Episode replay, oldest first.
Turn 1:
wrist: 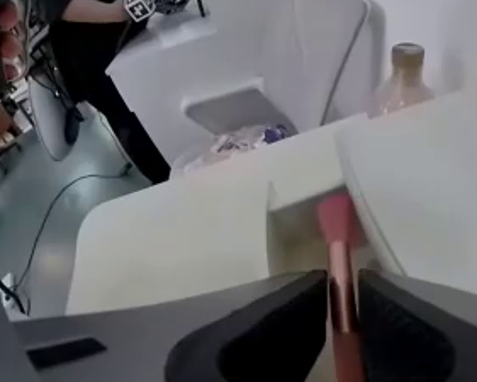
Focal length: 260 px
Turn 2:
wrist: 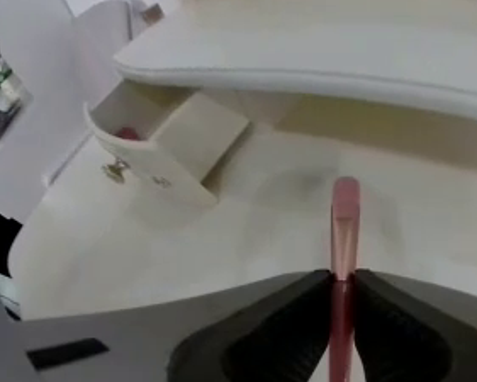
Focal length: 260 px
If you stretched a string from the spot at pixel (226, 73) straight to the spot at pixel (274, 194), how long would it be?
9.7 cm
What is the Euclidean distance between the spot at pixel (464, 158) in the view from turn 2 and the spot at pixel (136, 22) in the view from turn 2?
56.7 cm
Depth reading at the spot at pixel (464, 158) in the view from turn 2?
13.9 cm
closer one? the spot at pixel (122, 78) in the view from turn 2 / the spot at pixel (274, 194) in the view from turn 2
the spot at pixel (274, 194) in the view from turn 2
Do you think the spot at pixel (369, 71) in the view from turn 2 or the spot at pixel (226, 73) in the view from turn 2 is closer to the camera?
the spot at pixel (369, 71) in the view from turn 2
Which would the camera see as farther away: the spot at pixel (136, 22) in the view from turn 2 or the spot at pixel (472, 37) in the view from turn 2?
the spot at pixel (136, 22) in the view from turn 2
